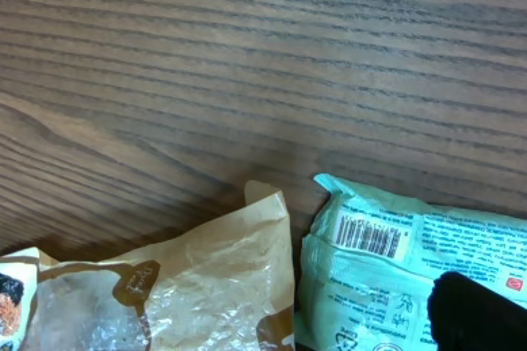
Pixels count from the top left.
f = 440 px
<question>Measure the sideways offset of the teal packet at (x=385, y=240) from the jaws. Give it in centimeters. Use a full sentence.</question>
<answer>I need to move sideways to line up with the teal packet at (x=385, y=240), and the move is 6.7 centimeters to the right.</answer>
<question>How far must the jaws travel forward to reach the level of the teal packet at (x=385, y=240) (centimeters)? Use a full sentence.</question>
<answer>Looking down the gripper's axis, the fingertips are behind the teal packet at (x=385, y=240) by 7.4 centimeters.</answer>
